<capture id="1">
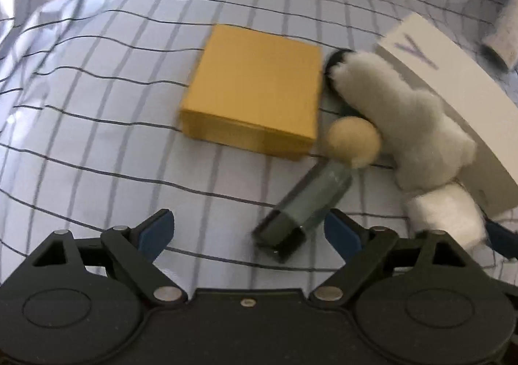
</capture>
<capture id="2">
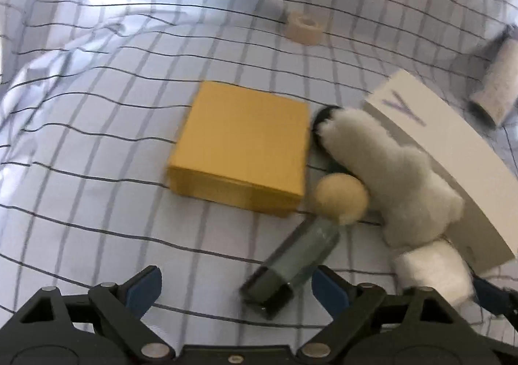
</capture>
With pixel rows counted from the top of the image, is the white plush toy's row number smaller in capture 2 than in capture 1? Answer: no
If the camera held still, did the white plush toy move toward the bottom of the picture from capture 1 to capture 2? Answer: yes
